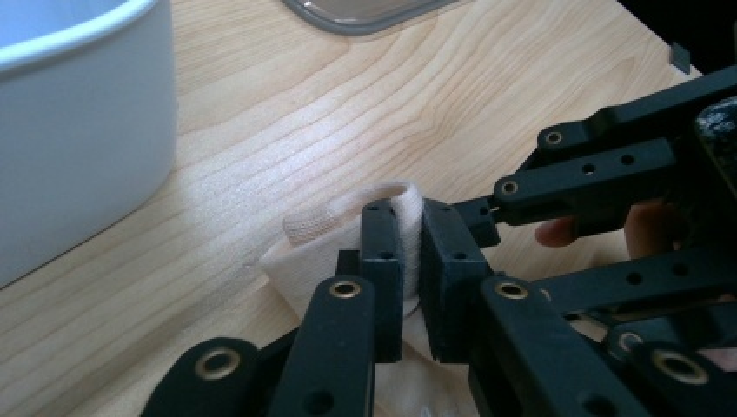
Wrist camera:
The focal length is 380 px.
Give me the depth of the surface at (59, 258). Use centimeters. 11.5 cm.
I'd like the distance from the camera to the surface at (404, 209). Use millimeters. 94 mm.
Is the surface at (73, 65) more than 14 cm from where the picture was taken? No.
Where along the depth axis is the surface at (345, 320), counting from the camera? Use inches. 2.4 in.
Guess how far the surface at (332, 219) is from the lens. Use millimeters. 104 mm.
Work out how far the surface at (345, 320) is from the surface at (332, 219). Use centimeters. 4.6 cm.
